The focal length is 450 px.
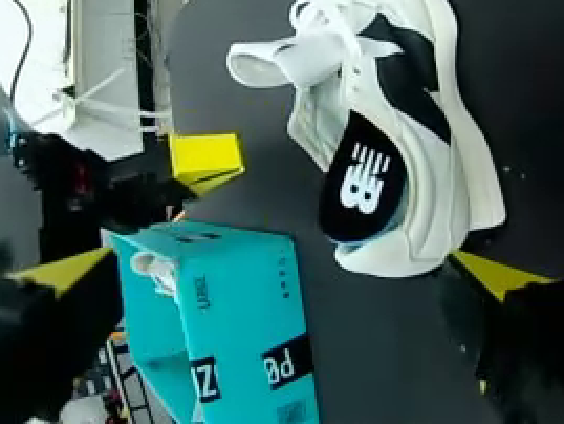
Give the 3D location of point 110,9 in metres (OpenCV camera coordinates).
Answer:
(-1.395, -1.560, 3.069)

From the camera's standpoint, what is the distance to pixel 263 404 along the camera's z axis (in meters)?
0.53

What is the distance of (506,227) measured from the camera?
305 mm

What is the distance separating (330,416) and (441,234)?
383 millimetres

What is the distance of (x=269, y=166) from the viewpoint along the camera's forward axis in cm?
57.1

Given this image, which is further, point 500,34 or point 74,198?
point 500,34

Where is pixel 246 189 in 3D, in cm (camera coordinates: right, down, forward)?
(-5.1, -3.1, 63.7)

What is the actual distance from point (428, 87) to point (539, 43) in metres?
0.09

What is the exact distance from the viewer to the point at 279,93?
526mm

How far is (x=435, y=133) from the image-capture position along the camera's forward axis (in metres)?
0.28

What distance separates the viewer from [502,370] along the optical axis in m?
0.08

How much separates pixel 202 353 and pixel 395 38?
0.38 metres

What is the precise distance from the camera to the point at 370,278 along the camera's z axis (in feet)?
1.47

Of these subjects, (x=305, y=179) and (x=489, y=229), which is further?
(x=305, y=179)

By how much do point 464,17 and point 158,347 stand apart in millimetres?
803

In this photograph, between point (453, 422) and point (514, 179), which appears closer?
point (514, 179)

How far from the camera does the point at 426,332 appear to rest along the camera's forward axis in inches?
15.46
